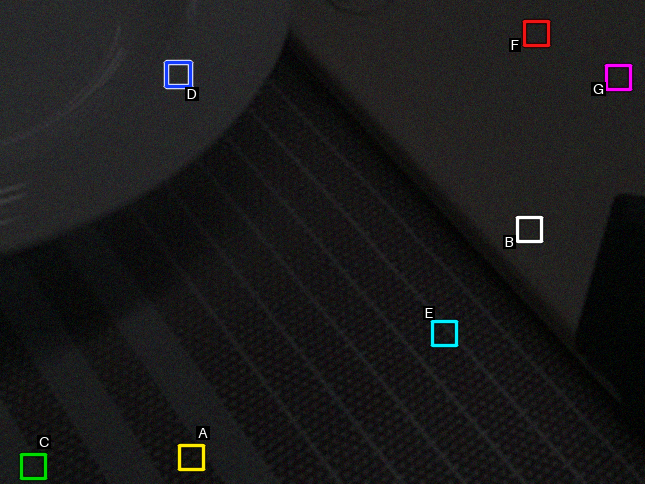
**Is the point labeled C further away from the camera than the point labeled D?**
No.

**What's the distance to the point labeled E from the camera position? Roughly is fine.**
19 centimeters.

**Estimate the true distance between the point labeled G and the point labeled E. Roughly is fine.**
12 centimeters.

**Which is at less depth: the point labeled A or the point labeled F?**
The point labeled A.

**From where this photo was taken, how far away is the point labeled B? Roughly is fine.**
21 centimeters.

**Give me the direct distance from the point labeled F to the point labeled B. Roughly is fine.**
8 centimeters.

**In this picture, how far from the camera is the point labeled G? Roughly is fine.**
25 centimeters.

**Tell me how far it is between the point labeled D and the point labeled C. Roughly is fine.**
11 centimeters.

